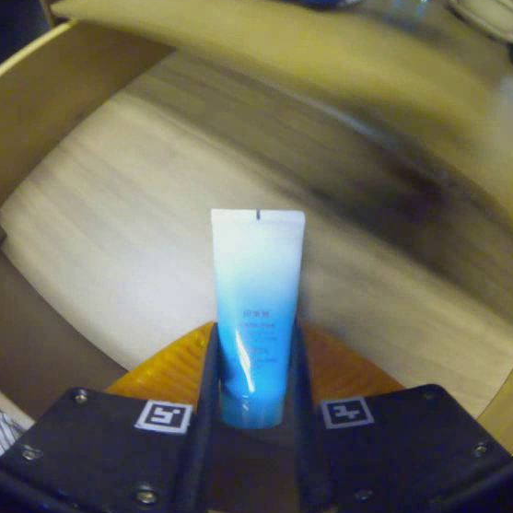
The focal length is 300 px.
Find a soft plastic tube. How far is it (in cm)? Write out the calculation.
Position in the image: (255, 234)
Edge pixels: (217, 318), (294, 318)
Apparent span = 294 − 217 = 77 px
Actual span ≈ 3.3 cm
Distance from the camera = focal length × actual span / apparent span = 300 × 3.3 / 77 = 12.9 cm
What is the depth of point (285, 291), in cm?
12.2
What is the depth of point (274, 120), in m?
0.231
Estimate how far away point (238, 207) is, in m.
0.202
